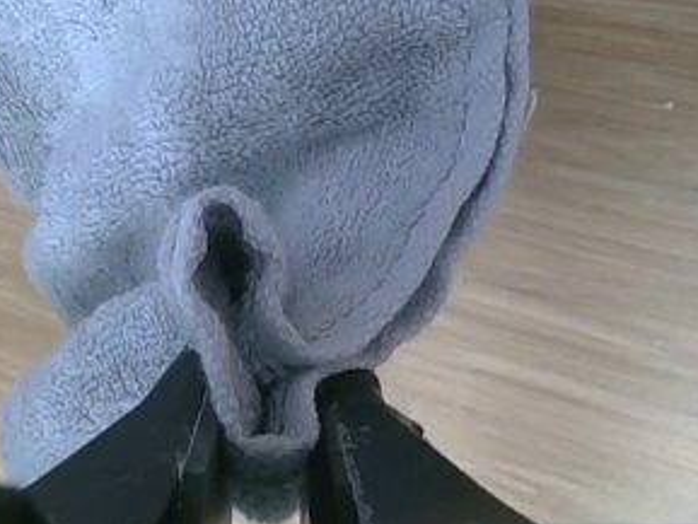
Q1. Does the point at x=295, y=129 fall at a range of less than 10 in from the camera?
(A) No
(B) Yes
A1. (B) Yes

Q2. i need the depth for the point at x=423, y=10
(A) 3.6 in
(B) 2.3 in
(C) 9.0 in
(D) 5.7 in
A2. (D) 5.7 in

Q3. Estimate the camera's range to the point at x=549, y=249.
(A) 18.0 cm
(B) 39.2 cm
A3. (A) 18.0 cm

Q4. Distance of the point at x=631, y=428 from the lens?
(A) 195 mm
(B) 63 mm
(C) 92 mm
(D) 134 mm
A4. (A) 195 mm

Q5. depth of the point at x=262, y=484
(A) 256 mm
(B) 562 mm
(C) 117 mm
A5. (C) 117 mm

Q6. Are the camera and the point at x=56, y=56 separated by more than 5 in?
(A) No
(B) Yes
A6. (B) Yes

